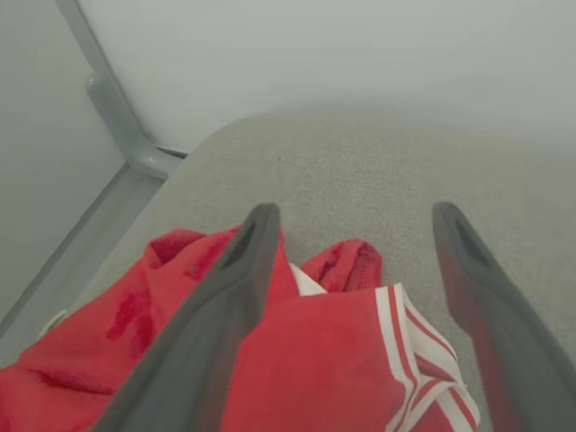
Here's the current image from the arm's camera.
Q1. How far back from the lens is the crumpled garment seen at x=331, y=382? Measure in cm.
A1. Looks like 16.6 centimeters.

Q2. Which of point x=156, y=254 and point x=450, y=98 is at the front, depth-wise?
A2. Point x=156, y=254 is nearer.

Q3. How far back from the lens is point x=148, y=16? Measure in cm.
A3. Point x=148, y=16 sits about 58.9 centimeters away.

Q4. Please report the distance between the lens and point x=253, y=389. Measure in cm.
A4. It's roughly 18.1 centimeters from the lens.

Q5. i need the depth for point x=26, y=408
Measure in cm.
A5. I'd estimate 21.8 centimeters.

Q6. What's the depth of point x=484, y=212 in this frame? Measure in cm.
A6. Maybe 28.4 centimeters.

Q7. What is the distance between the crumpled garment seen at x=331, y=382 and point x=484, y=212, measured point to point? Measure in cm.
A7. About 19.3 centimeters.

